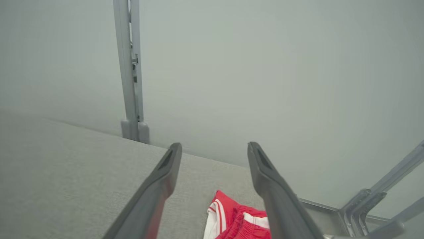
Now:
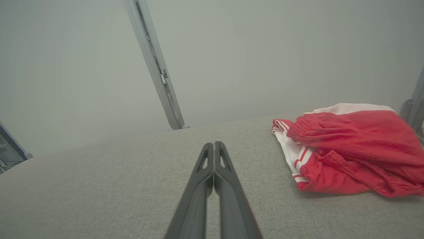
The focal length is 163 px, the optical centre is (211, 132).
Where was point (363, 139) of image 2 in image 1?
out of view
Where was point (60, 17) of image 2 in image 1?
out of view
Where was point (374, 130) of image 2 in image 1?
out of view
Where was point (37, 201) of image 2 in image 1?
out of view
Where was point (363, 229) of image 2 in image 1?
out of view
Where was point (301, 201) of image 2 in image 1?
out of view
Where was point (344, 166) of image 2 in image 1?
out of view
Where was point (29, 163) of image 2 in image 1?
out of view
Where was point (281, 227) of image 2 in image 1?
out of view
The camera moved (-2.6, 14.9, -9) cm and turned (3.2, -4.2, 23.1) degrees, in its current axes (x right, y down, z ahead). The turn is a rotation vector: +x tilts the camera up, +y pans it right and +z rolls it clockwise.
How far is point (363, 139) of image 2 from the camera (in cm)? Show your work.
In image 1: out of view, so can't triangulate
Depth by eye ≈ 22.7 cm
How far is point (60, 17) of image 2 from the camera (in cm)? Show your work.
In image 1: out of view, so can't triangulate
Depth by eye ≈ 59.0 cm
